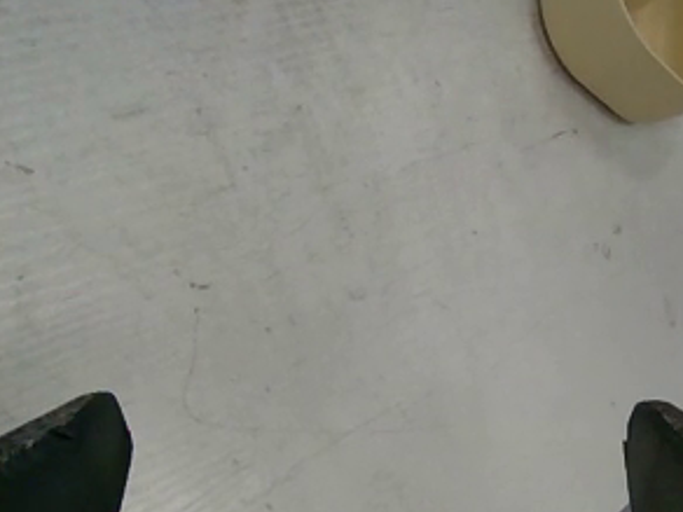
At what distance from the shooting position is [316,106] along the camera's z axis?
0.32 meters

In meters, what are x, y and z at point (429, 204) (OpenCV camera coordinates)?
(0.033, -0.019, 0.339)

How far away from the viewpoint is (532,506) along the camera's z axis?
0.34m

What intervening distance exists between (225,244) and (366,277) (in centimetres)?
5.5

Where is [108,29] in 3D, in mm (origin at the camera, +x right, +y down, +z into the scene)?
(-66, -64, 271)

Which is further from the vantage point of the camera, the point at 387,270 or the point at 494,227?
the point at 494,227

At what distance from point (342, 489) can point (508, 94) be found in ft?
0.60

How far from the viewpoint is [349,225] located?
31.3cm

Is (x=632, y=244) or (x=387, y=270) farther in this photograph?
(x=632, y=244)

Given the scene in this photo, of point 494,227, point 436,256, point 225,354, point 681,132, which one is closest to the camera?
point 225,354

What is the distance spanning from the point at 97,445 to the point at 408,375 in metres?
0.18

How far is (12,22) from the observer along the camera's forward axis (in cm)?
25.3

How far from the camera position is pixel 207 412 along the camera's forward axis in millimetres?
263

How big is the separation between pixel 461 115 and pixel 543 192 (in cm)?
5.2

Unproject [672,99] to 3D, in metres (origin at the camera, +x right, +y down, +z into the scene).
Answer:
(0.145, -0.069, 0.398)

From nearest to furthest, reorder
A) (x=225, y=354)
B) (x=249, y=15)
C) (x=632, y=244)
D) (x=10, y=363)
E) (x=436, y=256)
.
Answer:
(x=10, y=363)
(x=225, y=354)
(x=249, y=15)
(x=436, y=256)
(x=632, y=244)

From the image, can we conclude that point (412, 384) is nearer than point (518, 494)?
Yes

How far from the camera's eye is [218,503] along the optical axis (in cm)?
25.9

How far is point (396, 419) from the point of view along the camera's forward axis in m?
0.31

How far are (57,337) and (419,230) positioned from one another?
0.14m

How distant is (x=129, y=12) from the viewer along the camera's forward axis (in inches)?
10.89

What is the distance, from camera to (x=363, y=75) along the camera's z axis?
1.089 feet

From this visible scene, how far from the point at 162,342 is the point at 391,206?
0.10 meters
